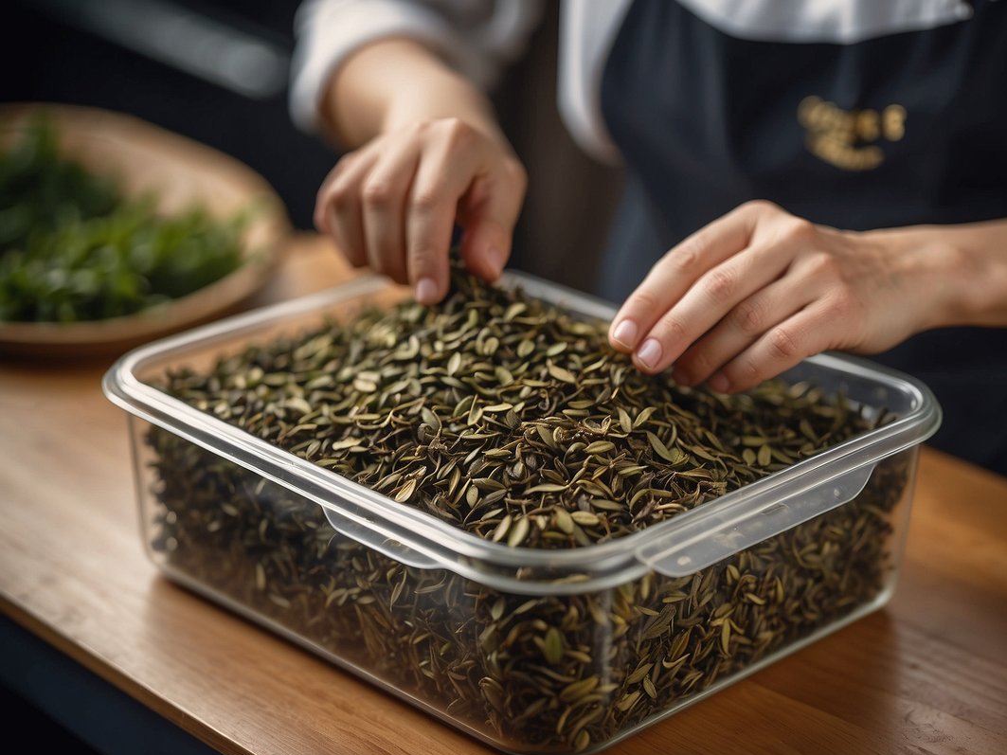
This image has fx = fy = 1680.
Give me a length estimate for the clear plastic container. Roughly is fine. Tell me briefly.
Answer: Probably 12 inches.
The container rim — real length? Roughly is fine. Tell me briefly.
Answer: I'd say 13 inches.
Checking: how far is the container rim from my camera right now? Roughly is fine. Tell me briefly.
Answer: Looks like 25 inches.
